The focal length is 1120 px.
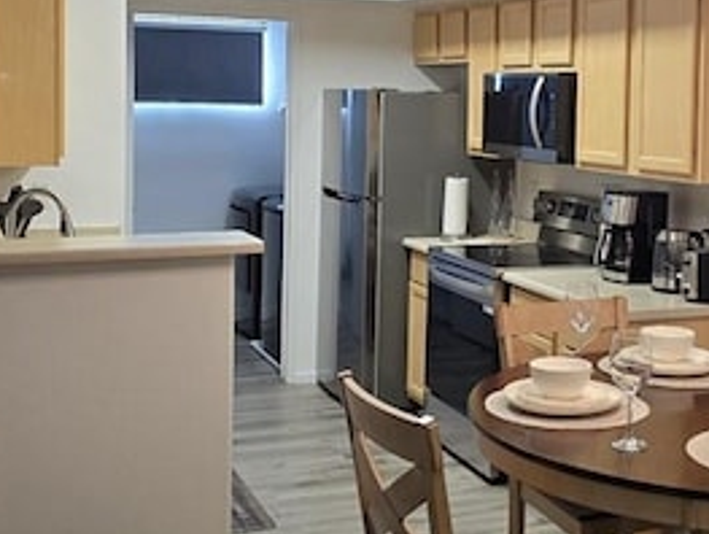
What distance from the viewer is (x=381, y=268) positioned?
5646 mm

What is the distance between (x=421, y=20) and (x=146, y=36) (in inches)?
90.6

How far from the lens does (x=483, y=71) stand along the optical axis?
5396 mm

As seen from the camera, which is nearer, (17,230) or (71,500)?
(71,500)

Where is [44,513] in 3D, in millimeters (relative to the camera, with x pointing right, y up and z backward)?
(-822, -653, -3209)

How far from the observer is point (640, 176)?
4235mm

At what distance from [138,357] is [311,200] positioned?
319cm

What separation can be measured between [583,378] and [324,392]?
12.1ft

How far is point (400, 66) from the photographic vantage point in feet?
20.6

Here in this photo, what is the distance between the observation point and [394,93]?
221 inches

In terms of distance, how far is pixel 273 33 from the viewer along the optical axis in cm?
776

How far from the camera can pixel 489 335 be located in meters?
4.64

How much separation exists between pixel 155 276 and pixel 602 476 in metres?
1.50

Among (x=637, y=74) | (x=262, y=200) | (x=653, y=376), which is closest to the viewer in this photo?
(x=653, y=376)

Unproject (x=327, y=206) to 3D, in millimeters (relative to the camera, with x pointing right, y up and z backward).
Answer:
(-143, 346, -6283)

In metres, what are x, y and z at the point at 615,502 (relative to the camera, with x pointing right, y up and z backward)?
(0.51, -0.45, -2.17)

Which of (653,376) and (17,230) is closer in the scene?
(653,376)

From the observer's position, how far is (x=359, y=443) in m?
2.43

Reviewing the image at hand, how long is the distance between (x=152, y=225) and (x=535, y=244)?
3.42 m

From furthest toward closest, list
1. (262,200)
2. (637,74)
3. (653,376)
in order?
(262,200), (637,74), (653,376)

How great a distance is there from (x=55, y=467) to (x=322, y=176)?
3322 mm

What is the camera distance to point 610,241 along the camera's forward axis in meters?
4.61
